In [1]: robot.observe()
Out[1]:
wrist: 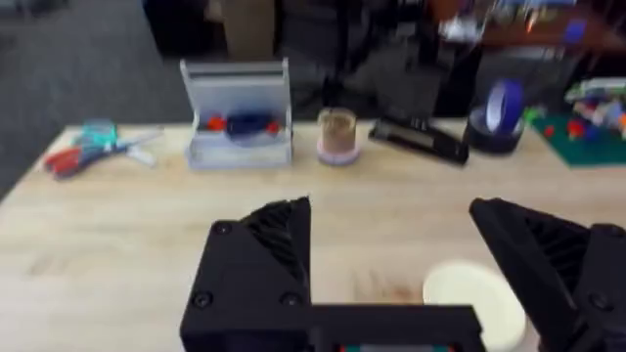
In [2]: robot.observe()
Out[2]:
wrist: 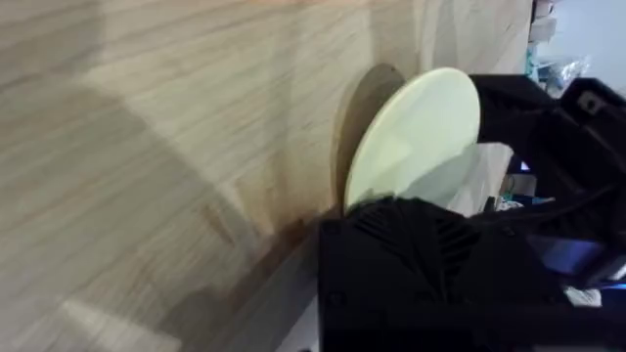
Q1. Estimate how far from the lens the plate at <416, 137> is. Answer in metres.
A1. 0.19

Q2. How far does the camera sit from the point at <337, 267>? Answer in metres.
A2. 0.14

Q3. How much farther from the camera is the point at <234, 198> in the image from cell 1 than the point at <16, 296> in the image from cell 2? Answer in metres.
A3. 0.50

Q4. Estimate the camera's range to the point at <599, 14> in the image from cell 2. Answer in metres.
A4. 2.04

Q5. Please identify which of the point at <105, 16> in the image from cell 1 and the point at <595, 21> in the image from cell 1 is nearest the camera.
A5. point at <595, 21> in the image from cell 1

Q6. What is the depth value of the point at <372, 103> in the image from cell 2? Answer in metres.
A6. 0.20

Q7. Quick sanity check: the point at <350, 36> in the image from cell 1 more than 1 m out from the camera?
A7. yes

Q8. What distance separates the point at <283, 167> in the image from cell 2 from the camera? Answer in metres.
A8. 0.14

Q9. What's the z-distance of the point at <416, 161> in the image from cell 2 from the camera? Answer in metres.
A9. 0.20

